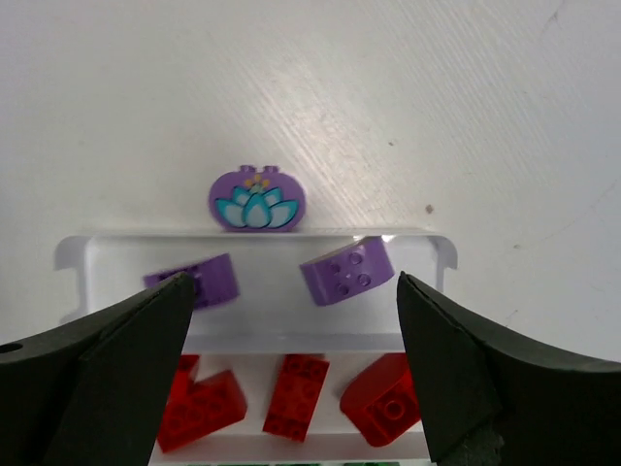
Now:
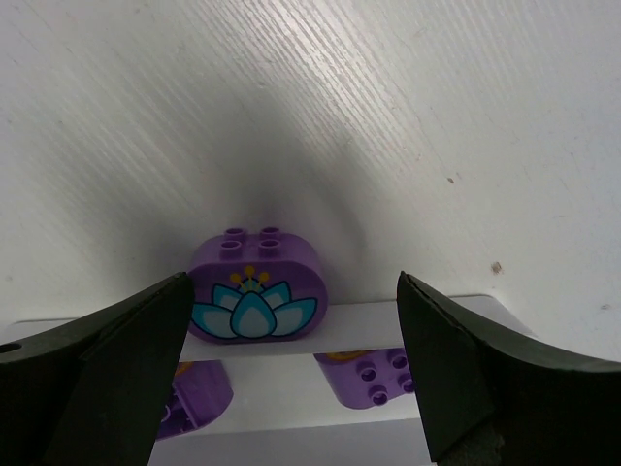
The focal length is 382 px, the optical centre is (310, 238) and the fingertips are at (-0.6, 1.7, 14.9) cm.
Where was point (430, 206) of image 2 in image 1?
[378, 161]
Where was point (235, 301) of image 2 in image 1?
[246, 199]
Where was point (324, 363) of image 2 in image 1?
[303, 269]
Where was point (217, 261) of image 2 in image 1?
[237, 171]
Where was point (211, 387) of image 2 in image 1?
[223, 279]
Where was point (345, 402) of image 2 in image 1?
[318, 301]
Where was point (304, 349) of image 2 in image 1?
[287, 241]
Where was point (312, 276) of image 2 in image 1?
[297, 183]
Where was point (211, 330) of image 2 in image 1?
[229, 220]
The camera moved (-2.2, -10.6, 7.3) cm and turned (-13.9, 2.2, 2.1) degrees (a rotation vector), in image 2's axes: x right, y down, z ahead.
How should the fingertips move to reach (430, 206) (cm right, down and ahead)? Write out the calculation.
Match in image 1: (378, 161)
Lens distortion: small
Without the rotation = (378, 161) rotated by (13.9, -2.2, -2.1) degrees = (363, 56)
Shift in y = 56 - 206 = -150 px
Pixels from centre = 56 - 238 = -182 px
Depth = (focal length * move down - pixels from centre * move ahead) / shift = (382 * (-10.6) - (-182) * 7.3) / (-150) = (-4049.2 - (-1328.6)) / (-150) = -2720.6 / (-150) = 18.1 cm
Right of the camera = (x - centre x) * depth / focal length = (430 - 310) * 18.1 / 382 = 5.7 cm
Down from the camera = (y - centre y) * depth / focal length = (206 - 238) * 18.1 / 382 = -1.5 cm
Offset = (right, down, depth) - fingertips = (5.7, -1.5, 18.1) - (-0.6, 1.7, 14.9) = (6.3, -3.2, 3.2) cm
Would closing now pinch that exact spot? no
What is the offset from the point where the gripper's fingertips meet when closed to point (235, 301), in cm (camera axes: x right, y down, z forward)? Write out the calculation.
Match in image 1: (246, 199)
Lens distortion: small
Without the rotation = (246, 199) rotated by (13.9, -2.2, -2.1) degrees = (223, 103)
Shift in y = 103 - 301 = -198 px
Pixels from centre = 103 - 238 = -135 px
Depth = (focal length * move down - pixels from centre * move ahead) / shift = (382 * (-10.6) - (-135) * 7.3) / (-198) = (-4049.2 - (-985.5)) / (-198) = -3063.7 / (-198) = 15.5 cm
Right of the camera = (x - centre x) * depth / focal length = (235 - 310) * 15.5 / 382 = -3.0 cm
Down from the camera = (y - centre y) * depth / focal length = (301 - 238) * 15.5 / 382 = 2.6 cm
Offset = (right, down, depth) - fingertips = (-3.0, 2.6, 15.5) - (-0.6, 1.7, 14.9) = (-2.4, 0.9, 0.6) cm
Would closing now pinch that exact spot? maybe
